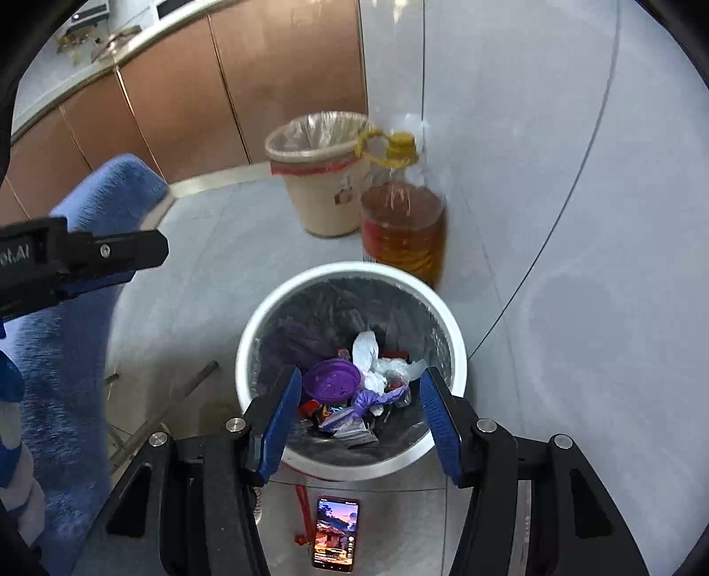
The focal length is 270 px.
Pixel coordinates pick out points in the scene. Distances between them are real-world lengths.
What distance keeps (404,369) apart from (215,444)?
0.347 metres

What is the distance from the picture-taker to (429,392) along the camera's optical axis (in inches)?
4.03

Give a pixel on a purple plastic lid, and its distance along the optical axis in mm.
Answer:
(331, 378), 398 mm

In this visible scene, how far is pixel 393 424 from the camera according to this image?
13.82 inches

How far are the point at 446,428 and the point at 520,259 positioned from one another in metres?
0.189

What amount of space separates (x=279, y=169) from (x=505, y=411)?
621 mm

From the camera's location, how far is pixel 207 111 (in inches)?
26.54

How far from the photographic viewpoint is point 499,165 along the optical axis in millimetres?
228

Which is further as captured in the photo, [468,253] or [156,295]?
[156,295]

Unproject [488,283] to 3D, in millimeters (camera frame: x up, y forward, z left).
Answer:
(21, 289, -146)

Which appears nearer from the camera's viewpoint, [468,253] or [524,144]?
[524,144]

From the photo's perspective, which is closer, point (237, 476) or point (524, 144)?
point (237, 476)

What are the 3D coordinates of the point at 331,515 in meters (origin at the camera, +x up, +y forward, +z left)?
(-0.377, 0.374, 0.053)

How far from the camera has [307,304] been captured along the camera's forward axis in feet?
1.158

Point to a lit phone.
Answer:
(336, 538)

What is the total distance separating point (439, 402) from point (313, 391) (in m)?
0.322

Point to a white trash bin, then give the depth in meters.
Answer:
(354, 268), 0.337 meters

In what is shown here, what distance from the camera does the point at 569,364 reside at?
0.458 feet

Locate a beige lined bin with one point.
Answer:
(319, 173)

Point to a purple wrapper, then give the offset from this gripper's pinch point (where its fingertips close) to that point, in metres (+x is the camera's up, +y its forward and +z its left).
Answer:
(375, 398), offset (-0.097, 0.231, -0.018)

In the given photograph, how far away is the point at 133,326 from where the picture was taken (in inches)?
25.23

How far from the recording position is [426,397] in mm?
105
